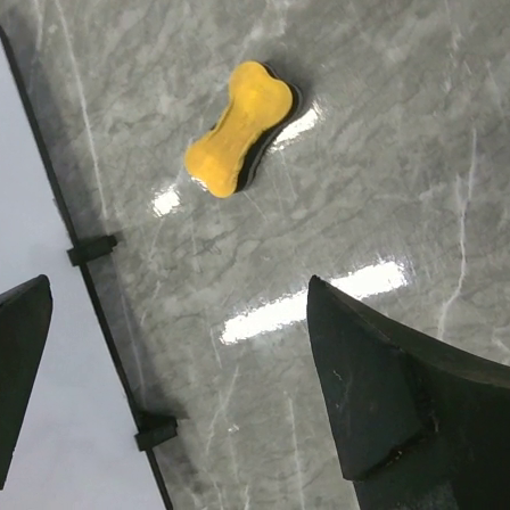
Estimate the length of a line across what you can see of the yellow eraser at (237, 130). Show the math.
Actual size ≈ 7.0 cm
Endpoints: (203, 182), (275, 76)
Apparent size = sqrt((275 - 203)^2 + (182 - 76)^2) = 128 px
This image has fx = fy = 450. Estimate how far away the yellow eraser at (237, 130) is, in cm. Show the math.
Depth = focal length * actual size / apparent size = 450 * 7.0 / 128 = 24.6 cm
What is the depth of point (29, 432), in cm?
31.7
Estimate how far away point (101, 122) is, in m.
0.31
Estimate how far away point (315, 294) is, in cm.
13.8
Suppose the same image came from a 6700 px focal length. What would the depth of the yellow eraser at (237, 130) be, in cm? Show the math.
Depth = focal length * actual size / apparent size = 6700 * 7.0 / 128 = 366.4 cm
